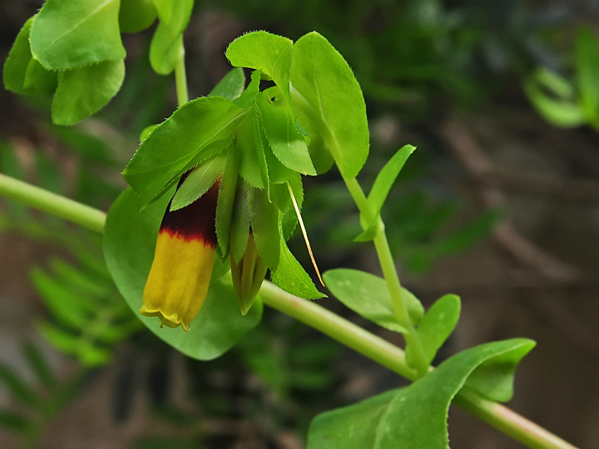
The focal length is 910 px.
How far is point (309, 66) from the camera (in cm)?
11.9
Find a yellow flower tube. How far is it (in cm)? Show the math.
Position in the image: (182, 263)
Edge pixels: (162, 325), (217, 182)
Size in the image = sqrt((217 - 162)^2 + (325 - 182)^2) = 153 px
Real size: about 1.9 cm
Distance = focal length * real size / size in the image = 910 * 1.9 / 153 = 11.3 cm
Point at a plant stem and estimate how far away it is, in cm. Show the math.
Position in the image: (390, 276)
Edge pixels: (354, 178), (425, 373)
Size in the image = sqrt((425 - 354)^2 + (373 - 178)^2) = 208 px
Real size: about 3.2 cm
Distance = focal length * real size / size in the image = 910 * 3.2 / 208 = 14.0 cm
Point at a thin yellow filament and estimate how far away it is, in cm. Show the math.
Position in the image: (304, 232)
Edge pixels: (287, 181), (323, 286)
Size in the image = sqrt((323 - 287)^2 + (286 - 181)^2) = 111 px
Real size: about 1.4 cm
Distance = focal length * real size / size in the image = 910 * 1.4 / 111 = 11.5 cm
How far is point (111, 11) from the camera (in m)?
0.135
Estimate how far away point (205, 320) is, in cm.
14.2
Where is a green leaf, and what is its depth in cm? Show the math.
Position in the image: (410, 405)
Edge pixels: (309, 448), (534, 343)
Size in the image = sqrt((534 - 309)^2 + (448 - 343)^2) = 248 px
Real size: about 3.7 cm
Distance = focal length * real size / size in the image = 910 * 3.7 / 248 = 13.6 cm
